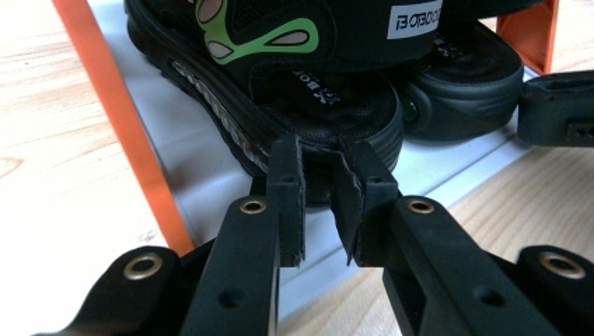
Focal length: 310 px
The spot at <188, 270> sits 68 mm from the camera.
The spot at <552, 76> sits 142 mm from the camera.
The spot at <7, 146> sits 136 mm from the camera.
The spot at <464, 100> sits 131 mm from the camera.
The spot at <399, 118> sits 112 mm from the camera.
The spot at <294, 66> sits 97 mm from the camera.
